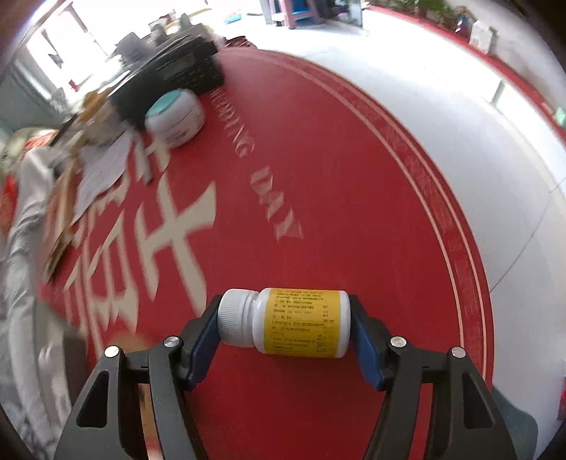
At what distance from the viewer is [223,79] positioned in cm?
23.9

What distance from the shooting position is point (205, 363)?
75mm

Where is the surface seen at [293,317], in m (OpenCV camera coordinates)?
(0.004, 0.033, 0.091)

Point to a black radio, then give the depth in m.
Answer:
[173,74], 0.193 m

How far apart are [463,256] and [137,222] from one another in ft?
0.948

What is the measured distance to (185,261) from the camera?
0.519 feet

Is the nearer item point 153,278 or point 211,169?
point 153,278

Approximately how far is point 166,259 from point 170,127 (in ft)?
0.440

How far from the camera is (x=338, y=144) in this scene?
0.166 meters

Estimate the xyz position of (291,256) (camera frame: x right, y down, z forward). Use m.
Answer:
(0.004, 0.009, 0.143)

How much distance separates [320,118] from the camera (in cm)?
18.0

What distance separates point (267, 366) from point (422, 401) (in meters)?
0.108

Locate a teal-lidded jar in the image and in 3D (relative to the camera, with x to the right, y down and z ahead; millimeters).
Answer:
[175,116], at (-111, -126, 173)

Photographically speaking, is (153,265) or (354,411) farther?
(153,265)

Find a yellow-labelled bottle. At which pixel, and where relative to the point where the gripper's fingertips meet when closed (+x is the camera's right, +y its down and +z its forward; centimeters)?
[300,322], offset (0.5, -0.2, -3.9)

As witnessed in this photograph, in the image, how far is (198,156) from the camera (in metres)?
0.194

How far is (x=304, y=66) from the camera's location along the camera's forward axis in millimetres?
222

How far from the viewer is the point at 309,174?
0.161 metres

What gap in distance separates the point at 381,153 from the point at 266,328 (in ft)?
0.509

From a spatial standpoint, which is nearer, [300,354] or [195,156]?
[300,354]
